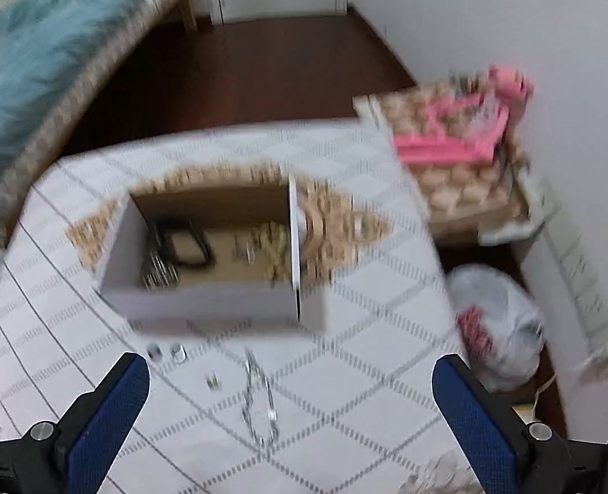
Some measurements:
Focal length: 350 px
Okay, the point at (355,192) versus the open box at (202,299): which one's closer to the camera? The open box at (202,299), by the look of it.
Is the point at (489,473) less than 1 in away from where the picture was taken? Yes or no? no
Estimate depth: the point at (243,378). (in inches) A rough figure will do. Roughly 12 in.
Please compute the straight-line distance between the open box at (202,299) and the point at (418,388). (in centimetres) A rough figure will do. Around 21 cm, point to point.
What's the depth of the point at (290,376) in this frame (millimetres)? It's about 295 mm away.
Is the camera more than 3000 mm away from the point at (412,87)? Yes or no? no
